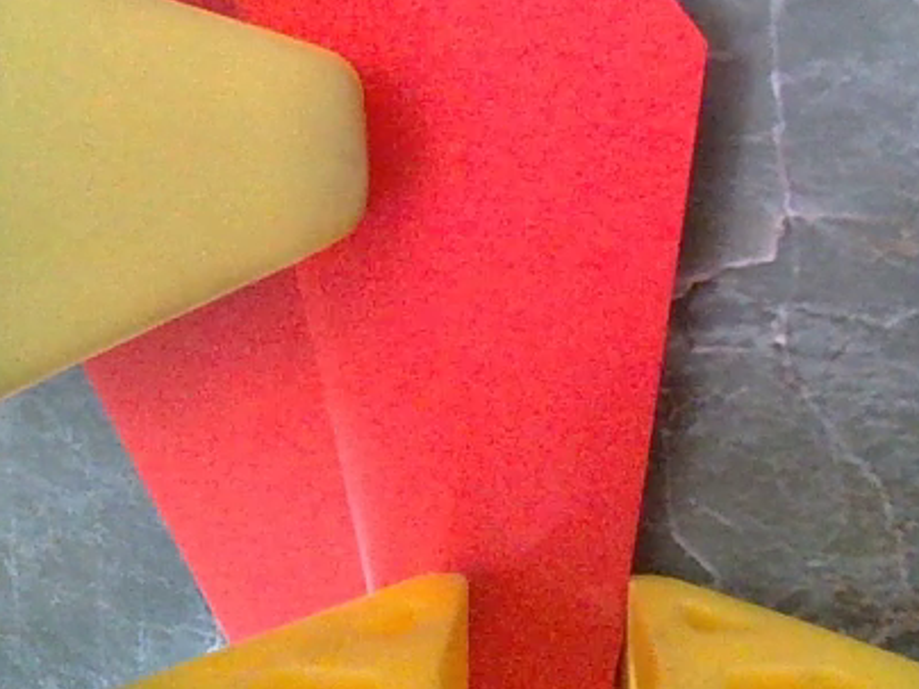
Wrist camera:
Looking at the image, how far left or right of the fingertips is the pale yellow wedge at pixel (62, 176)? 33 mm to the left.
